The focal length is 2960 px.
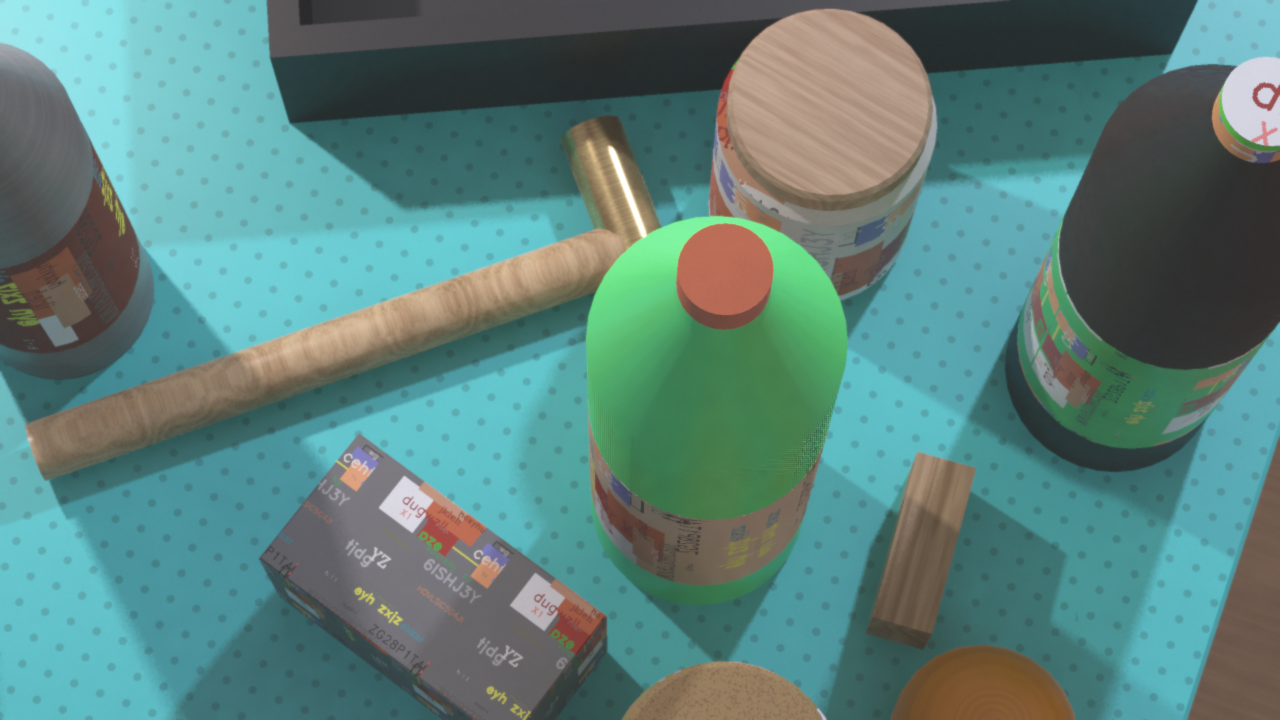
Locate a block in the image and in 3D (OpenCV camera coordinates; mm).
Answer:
[920, 551], at (112, 76, 1176)

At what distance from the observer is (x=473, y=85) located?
1237 millimetres

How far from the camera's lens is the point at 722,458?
38.49 inches

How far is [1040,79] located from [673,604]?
279 mm

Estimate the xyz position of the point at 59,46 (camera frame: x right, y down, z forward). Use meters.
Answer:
(-0.249, -0.135, 1.269)

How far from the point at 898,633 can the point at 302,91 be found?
33.2 cm

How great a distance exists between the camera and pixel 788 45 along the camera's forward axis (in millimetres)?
1133

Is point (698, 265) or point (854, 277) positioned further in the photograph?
point (854, 277)

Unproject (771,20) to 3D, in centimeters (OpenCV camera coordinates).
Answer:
(5.3, -13.7, 119.6)

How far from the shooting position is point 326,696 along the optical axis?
46.95 inches

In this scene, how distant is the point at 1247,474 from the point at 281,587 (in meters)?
0.398

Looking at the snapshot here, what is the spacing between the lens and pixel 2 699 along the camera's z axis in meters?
1.191

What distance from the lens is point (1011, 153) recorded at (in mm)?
1259

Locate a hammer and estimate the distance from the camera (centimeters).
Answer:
[374,325], 120.9 centimeters

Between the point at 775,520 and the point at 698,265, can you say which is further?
the point at 775,520

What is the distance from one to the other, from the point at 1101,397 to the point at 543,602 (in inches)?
8.93

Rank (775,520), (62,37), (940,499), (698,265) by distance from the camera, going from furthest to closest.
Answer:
(62,37) > (940,499) > (775,520) > (698,265)

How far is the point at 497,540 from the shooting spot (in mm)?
1134

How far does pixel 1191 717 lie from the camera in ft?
6.918
